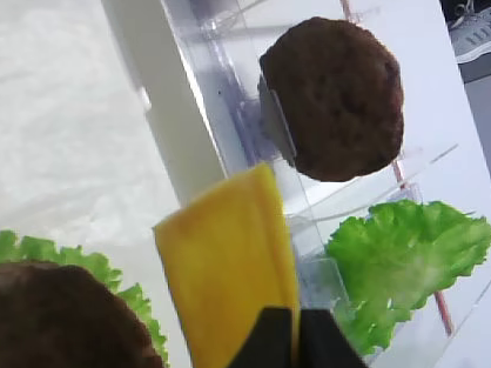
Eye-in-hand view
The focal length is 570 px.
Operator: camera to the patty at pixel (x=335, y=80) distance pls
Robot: 30.2 centimetres
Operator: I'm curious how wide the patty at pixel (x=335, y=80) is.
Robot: 6.8 centimetres
